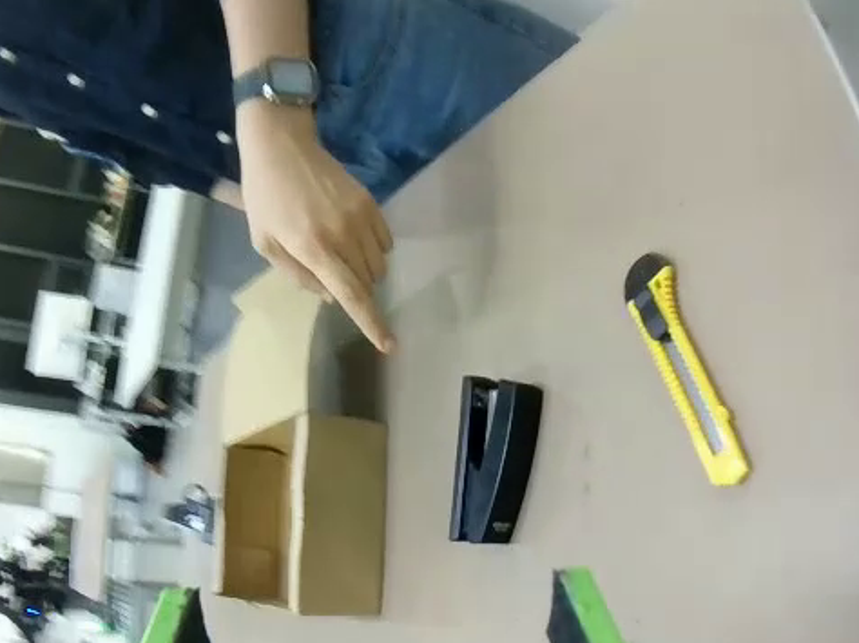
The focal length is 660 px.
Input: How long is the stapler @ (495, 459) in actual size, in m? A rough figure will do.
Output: 0.11 meters.
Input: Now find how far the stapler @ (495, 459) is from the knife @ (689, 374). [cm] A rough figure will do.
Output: 14 centimeters.
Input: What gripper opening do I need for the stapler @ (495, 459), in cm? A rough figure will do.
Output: 5 centimeters.
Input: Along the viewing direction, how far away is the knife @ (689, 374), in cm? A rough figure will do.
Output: 33 centimeters.
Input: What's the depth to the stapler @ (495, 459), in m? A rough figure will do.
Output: 0.43 meters.
